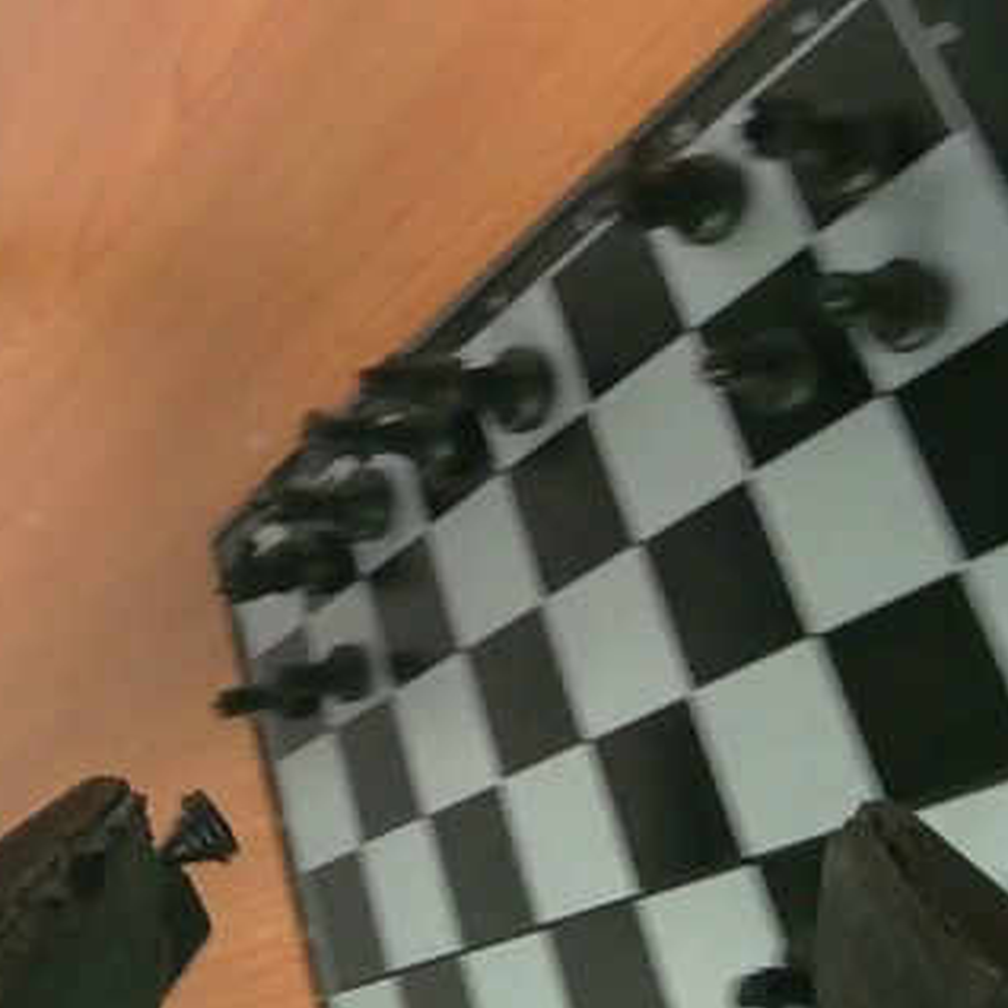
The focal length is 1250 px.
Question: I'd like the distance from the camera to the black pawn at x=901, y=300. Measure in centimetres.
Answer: It's about 20.0 centimetres away.

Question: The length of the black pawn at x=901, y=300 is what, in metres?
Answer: My estimate is 0.020 metres.

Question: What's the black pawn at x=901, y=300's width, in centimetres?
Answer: Looks like 1.3 centimetres.

